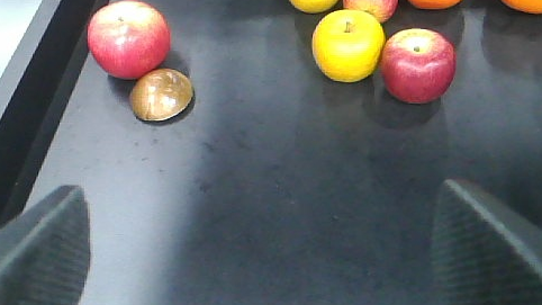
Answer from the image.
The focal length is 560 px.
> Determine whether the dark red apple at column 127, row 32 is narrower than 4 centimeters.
Nope.
